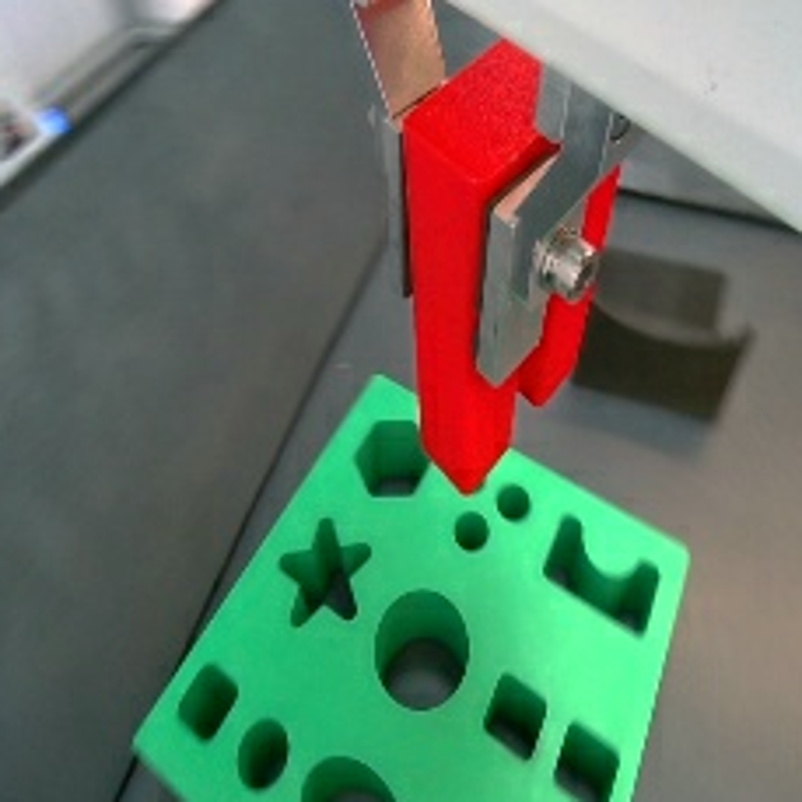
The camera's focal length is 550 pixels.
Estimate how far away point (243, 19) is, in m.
0.484
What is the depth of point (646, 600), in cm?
33.7
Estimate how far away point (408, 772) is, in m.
0.272
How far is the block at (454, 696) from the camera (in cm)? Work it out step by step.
True span ≈ 23.0 cm
Edges: (241, 577), (632, 796)
Span in the image = √((632 − 241)² + (796 − 577)²) = 448 px
Depth = focal length × true span ÷ span in the image = 550 × 23.0 ÷ 448 = 28.2 cm
